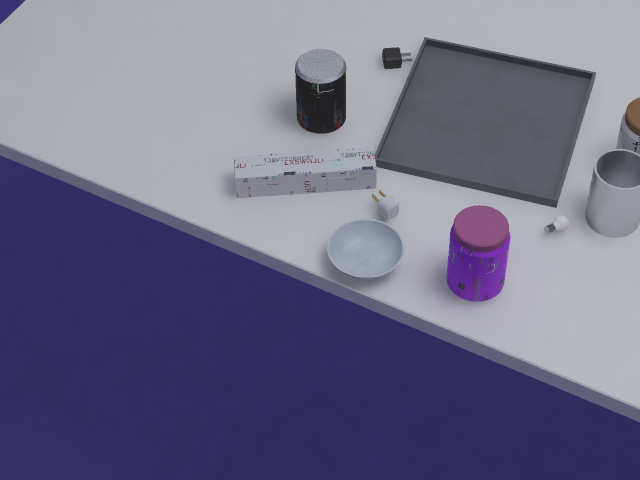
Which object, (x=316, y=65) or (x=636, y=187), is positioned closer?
(x=636, y=187)

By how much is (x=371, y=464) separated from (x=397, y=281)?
879 mm

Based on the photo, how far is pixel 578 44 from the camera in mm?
2263

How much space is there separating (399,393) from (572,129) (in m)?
0.886

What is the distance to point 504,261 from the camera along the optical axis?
6.177ft

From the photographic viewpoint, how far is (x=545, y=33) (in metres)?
2.282

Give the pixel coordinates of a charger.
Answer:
[394, 58]

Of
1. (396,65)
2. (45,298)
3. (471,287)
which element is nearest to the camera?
(471,287)

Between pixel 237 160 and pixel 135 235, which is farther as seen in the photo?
pixel 135 235

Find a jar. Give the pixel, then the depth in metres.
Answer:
(478, 253), 1.851 metres

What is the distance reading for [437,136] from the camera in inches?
83.81

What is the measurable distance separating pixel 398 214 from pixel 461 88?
0.906ft

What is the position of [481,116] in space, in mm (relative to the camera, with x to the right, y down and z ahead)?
(242, -185, 2155)

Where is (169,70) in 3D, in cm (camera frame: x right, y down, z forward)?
(-23.4, -26.4, 223.6)

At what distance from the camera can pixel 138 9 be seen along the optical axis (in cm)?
233.3

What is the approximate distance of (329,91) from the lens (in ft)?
6.797

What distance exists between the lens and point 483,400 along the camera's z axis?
2.841 m

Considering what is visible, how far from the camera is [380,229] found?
1990 millimetres

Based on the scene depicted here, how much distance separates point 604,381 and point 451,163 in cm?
42.4
